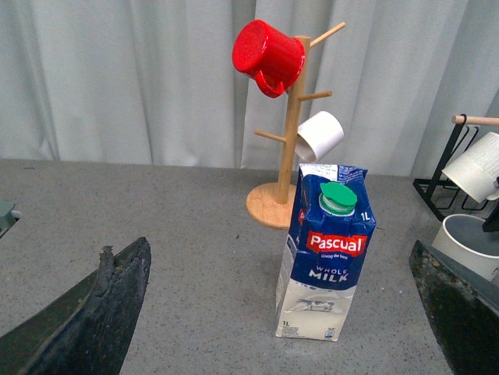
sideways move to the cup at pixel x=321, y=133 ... right 0.108 m
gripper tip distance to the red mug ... 0.333 m
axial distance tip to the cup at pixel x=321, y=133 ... 0.406 m
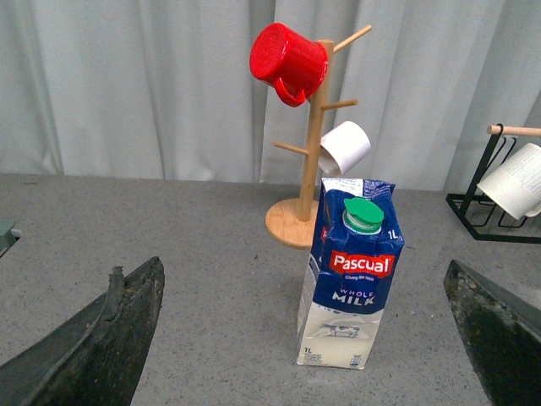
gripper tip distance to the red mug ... 0.333 m
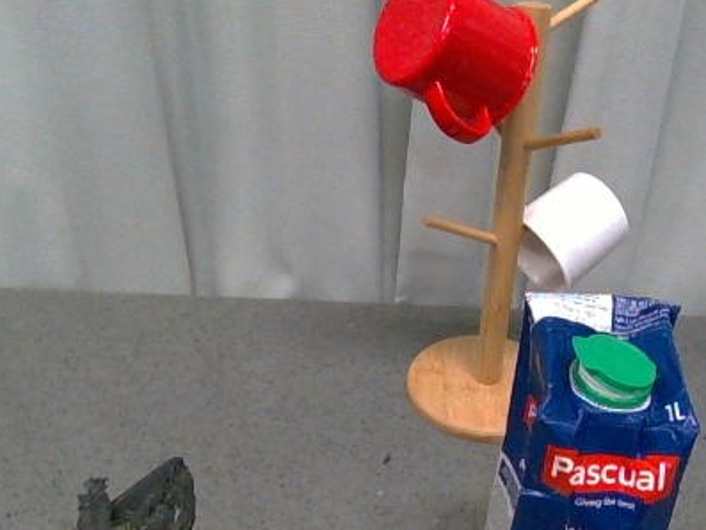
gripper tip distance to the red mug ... 0.333 m
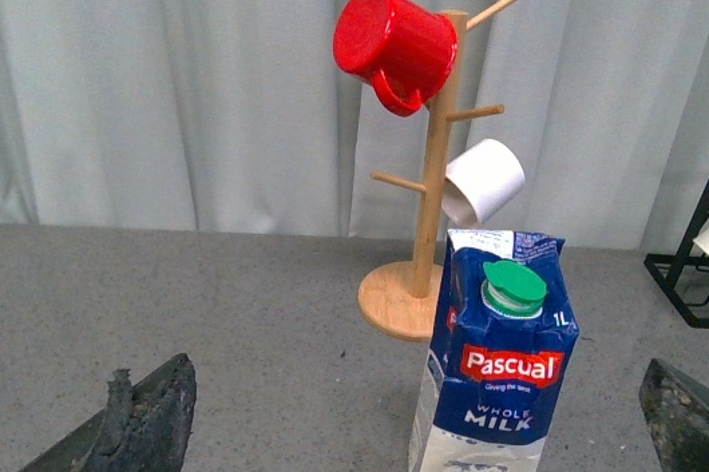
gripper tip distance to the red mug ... 0.332 m
